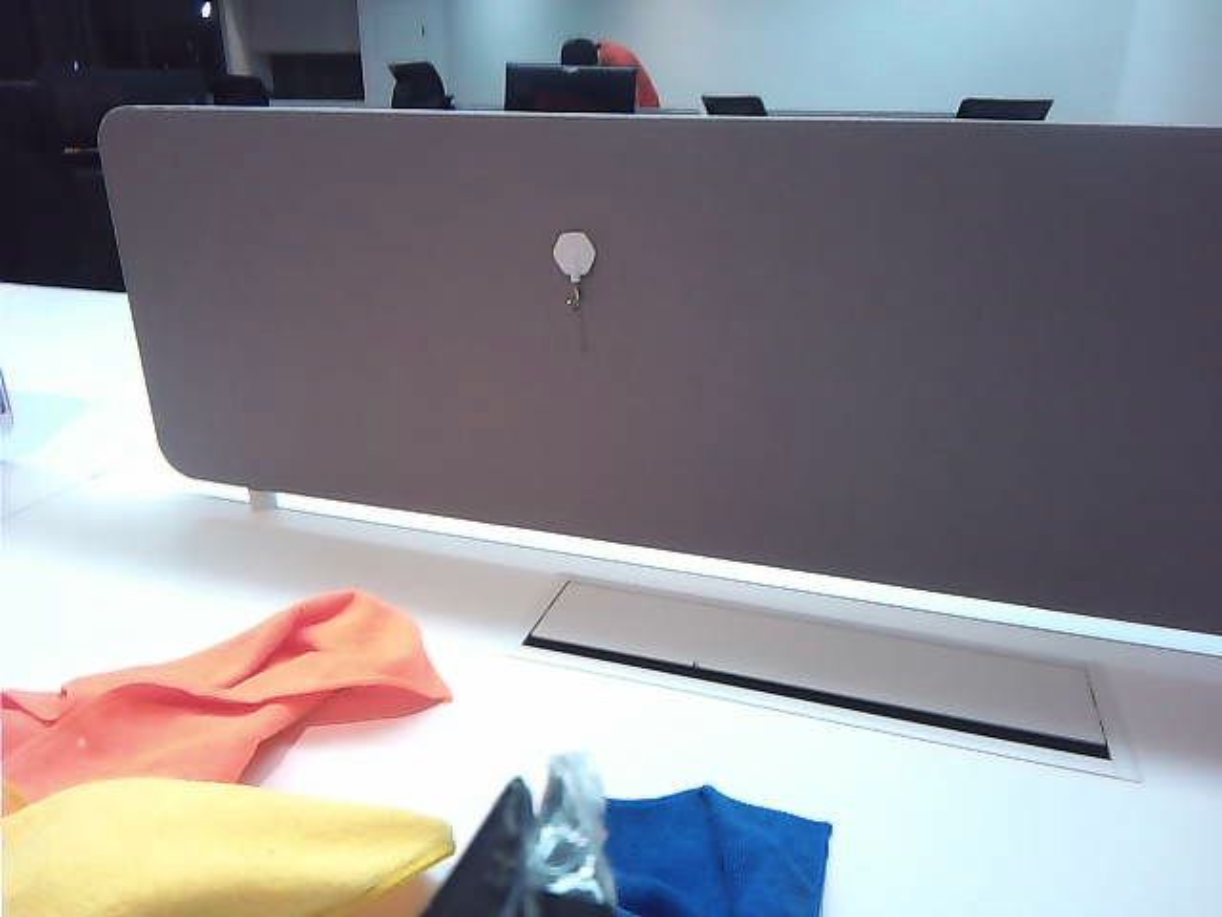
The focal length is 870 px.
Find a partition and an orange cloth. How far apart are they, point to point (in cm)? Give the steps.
Partition: at (764, 362), depth ≈ 61.5 cm
Orange cloth: at (231, 696), depth ≈ 51.3 cm
Difference in the image plane ≈ 39.0 cm
Depth difference = 61.5 - 51.3 = 10.2 cm
Distance = √(difference in the image plane² + depth difference²) = √(39.0² + 10.2²) = 40.3 cm
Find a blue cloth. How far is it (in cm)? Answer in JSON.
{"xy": [718, 849], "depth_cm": 43.3}
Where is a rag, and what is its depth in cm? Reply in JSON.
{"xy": [212, 841], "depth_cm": 35.9}
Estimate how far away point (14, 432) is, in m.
0.984
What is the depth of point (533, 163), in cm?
60.8
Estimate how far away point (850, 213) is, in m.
0.561
